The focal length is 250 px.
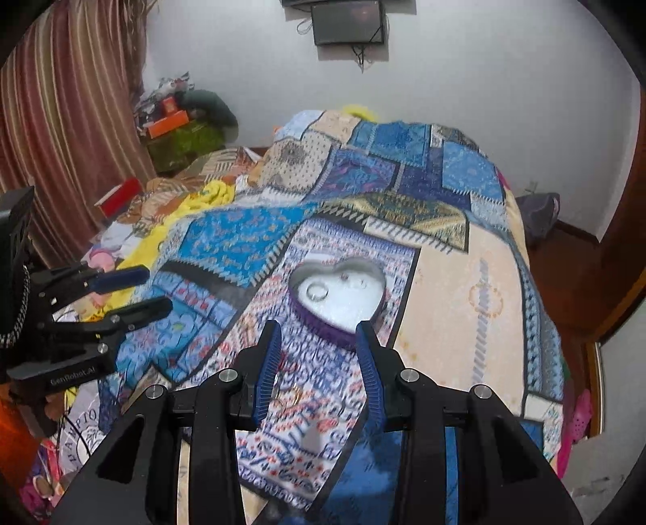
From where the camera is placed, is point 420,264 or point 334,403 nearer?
point 334,403

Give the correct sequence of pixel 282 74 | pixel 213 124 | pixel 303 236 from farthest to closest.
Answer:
pixel 213 124 > pixel 282 74 > pixel 303 236

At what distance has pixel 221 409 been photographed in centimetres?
6.0

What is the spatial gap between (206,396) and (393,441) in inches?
6.08

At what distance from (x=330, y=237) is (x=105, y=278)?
0.279 metres

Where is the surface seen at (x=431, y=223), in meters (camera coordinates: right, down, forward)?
(0.177, -0.066, 0.348)

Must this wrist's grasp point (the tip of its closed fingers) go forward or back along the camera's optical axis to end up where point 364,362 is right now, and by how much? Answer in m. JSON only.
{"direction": "back", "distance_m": 0.029}

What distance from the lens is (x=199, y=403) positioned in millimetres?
62

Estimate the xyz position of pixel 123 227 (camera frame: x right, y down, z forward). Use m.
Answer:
(-0.741, -0.155, 0.749)

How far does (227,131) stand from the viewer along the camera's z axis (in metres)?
1.669

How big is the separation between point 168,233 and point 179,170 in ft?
4.301

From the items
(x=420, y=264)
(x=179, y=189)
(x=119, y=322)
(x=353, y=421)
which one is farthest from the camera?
(x=179, y=189)

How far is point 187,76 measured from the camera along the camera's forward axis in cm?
135.4

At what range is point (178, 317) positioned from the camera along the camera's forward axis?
271 millimetres

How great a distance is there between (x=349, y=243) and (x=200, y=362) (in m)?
0.238

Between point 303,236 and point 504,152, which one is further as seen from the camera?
point 504,152

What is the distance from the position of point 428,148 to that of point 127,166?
1.939 meters

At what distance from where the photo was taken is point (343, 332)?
211 mm

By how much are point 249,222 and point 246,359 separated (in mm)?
333

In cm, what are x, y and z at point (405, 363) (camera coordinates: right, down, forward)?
(8.4, 8.9, 20.8)

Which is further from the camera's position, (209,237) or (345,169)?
(345,169)

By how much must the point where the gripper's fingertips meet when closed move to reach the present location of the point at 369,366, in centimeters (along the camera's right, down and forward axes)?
(2.1, 0.3, -3.7)

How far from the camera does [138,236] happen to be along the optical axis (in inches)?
27.89

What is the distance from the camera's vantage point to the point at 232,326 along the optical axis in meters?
0.266

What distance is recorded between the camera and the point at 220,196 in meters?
0.712

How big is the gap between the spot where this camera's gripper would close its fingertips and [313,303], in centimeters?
11.4

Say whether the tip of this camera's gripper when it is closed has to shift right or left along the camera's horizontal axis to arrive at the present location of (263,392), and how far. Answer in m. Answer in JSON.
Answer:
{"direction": "left", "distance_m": 0.019}
